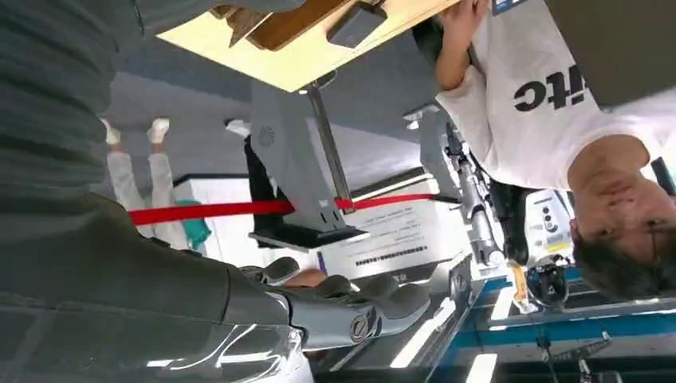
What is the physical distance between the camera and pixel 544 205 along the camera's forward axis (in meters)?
1.77

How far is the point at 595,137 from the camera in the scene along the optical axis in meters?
0.68

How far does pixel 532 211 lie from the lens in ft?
5.84

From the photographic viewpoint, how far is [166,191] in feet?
7.44

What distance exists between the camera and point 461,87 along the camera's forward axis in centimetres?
85.5

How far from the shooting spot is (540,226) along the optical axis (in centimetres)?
177.2

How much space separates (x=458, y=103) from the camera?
857 millimetres
